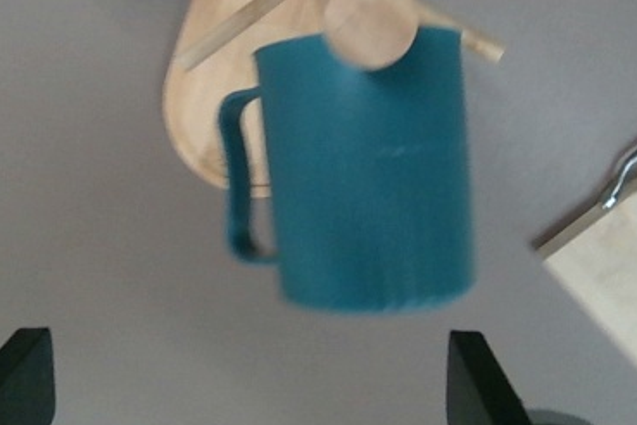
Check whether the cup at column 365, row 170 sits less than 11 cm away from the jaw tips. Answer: yes
